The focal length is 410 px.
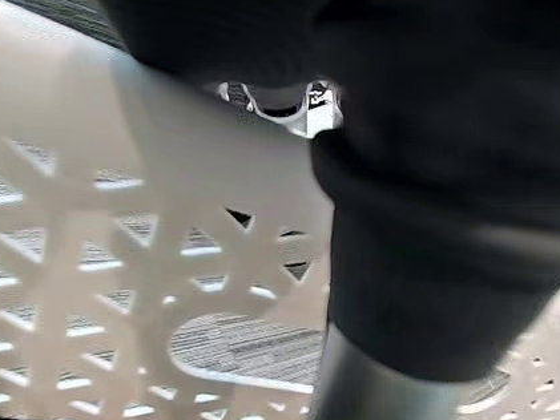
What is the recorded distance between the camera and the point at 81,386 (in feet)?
0.411

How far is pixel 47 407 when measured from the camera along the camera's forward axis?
12.8 centimetres

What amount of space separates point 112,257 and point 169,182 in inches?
0.95

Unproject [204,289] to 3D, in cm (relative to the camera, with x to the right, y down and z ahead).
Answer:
(-1.9, 2.1, 11.0)

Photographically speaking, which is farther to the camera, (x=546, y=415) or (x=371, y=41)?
(x=546, y=415)

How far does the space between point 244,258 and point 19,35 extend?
5.9 cm

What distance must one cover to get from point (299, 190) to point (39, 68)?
5.2cm

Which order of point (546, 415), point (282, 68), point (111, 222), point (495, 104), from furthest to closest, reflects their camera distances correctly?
point (546, 415) > point (111, 222) > point (282, 68) > point (495, 104)

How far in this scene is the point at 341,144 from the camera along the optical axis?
2.67 inches

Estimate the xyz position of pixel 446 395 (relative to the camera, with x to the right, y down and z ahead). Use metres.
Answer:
(0.032, 0.036, 0.074)

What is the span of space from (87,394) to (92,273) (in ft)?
0.157

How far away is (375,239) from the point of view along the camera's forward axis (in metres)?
0.066

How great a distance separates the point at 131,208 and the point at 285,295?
0.043 meters

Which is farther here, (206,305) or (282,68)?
(206,305)

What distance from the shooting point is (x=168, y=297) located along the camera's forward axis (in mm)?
111

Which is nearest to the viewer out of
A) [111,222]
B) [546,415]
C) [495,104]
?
[495,104]

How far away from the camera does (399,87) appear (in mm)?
53

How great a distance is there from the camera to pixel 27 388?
123 mm

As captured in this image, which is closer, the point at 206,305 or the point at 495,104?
the point at 495,104

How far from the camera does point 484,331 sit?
0.067 meters

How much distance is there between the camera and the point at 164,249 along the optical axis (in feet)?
0.337

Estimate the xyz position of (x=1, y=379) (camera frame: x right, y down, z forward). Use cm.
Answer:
(-7.6, 4.7, 12.0)
